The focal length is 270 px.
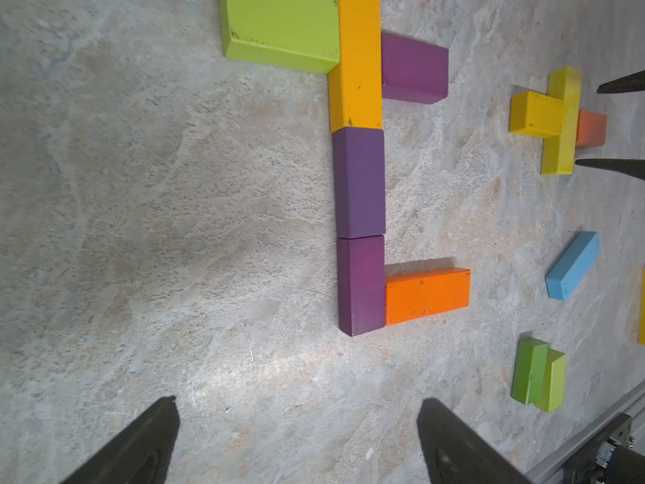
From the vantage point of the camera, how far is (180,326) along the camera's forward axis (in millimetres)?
130

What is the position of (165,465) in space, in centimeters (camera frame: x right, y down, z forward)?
(-4.9, 6.5, 7.8)

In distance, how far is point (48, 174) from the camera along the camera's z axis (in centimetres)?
10.2

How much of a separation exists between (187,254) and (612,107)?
0.48m

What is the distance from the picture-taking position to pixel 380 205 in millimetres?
172

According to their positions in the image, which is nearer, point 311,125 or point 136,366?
point 136,366

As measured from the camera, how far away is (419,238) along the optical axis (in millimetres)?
212

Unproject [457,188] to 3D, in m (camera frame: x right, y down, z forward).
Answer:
(0.106, -0.039, 0.229)

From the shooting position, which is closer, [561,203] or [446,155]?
[446,155]

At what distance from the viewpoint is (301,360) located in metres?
0.17

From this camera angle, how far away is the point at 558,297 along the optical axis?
1.015ft

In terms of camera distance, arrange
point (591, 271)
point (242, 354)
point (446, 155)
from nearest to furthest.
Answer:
point (242, 354) < point (446, 155) < point (591, 271)

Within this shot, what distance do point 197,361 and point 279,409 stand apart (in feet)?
0.20

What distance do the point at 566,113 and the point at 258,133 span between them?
292 millimetres

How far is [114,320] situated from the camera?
116 mm

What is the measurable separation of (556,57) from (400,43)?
0.21 metres

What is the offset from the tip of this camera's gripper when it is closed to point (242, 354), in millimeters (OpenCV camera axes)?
(-38, 5, 55)

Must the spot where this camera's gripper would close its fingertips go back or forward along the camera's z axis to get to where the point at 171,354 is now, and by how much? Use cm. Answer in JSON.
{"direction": "forward", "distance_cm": 3.6}

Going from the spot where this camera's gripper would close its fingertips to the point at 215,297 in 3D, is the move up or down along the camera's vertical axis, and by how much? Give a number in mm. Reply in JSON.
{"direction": "up", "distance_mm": 27}

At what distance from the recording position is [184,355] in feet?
0.43

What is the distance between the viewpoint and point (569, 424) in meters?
0.38

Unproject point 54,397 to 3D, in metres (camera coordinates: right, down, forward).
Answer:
(-0.117, 0.063, 0.106)

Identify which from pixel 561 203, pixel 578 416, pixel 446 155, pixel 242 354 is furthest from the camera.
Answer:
pixel 578 416

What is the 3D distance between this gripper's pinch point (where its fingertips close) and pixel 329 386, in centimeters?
9.4

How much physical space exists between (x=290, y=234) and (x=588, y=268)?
39.8 centimetres

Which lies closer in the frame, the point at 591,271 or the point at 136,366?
the point at 136,366

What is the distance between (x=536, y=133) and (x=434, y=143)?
4.67 inches
